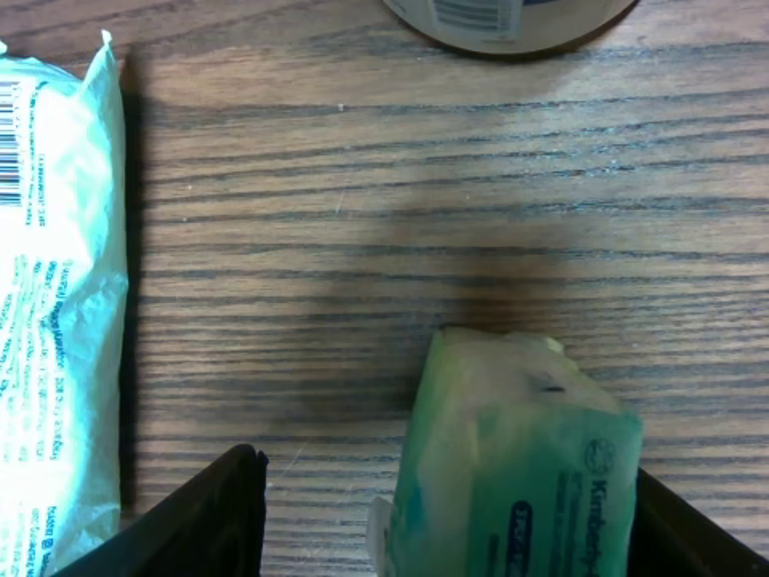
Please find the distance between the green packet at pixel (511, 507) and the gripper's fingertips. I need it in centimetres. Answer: around 3.4 centimetres
